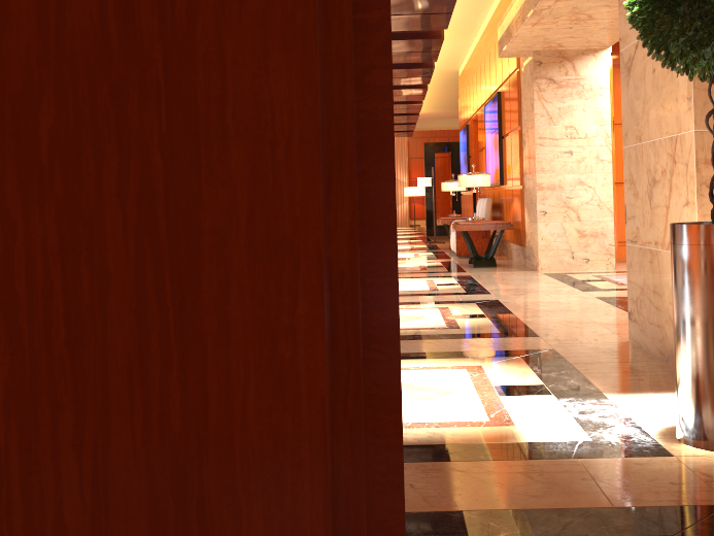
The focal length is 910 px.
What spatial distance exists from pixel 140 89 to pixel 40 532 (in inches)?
11.1

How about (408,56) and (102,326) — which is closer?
(102,326)

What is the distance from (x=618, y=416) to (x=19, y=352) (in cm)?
344

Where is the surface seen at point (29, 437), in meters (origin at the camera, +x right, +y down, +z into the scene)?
(-0.20, 0.10, 0.58)

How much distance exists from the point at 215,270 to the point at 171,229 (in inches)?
1.5

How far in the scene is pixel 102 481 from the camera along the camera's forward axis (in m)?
0.58

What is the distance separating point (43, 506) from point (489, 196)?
15.7m

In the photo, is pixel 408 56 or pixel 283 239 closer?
pixel 283 239

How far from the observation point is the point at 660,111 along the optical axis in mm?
4772

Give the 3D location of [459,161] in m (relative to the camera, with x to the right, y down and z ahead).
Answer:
(2.72, -2.84, 24.13)

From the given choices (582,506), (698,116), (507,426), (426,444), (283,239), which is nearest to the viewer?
(283,239)

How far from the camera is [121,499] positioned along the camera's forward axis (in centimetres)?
58

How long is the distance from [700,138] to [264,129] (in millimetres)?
4108

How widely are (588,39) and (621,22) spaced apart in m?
5.18

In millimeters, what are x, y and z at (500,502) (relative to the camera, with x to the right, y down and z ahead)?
(422, 686, 2741)

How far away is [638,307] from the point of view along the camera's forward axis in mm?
5416

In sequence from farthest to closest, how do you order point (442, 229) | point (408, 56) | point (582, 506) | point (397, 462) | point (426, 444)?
point (442, 229) → point (408, 56) → point (426, 444) → point (582, 506) → point (397, 462)

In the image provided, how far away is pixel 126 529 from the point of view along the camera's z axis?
0.58m

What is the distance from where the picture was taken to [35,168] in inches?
22.4

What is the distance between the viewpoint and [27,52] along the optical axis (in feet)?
1.86

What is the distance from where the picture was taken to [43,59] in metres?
0.57

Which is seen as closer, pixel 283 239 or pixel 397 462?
pixel 283 239

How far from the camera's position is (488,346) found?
18.4ft
